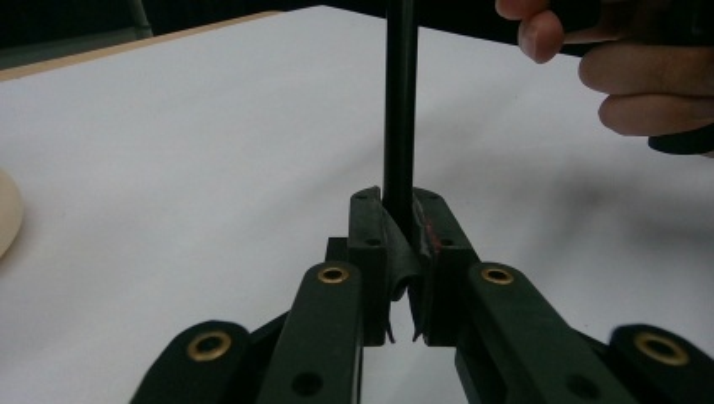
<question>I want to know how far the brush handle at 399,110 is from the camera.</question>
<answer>around 8.3 centimetres</answer>
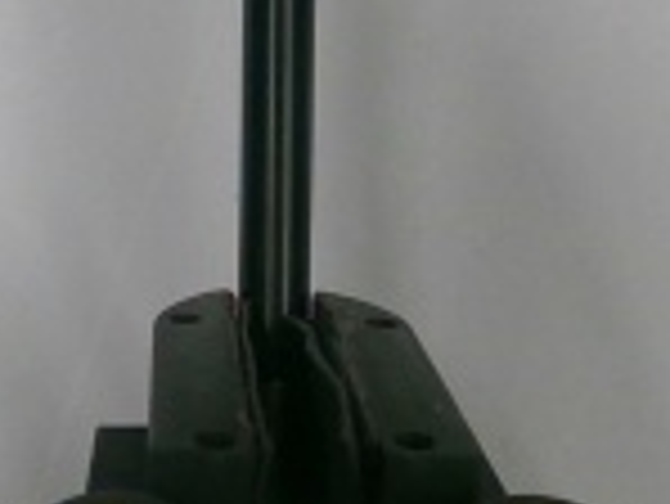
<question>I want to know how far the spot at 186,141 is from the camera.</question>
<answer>around 14.4 centimetres</answer>
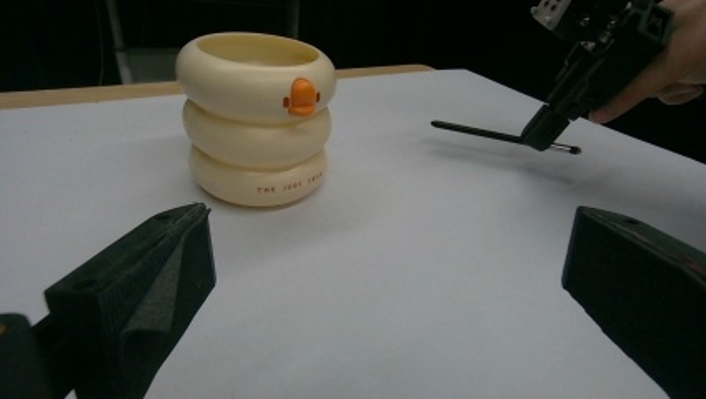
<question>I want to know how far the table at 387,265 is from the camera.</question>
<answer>around 23.1 centimetres</answer>
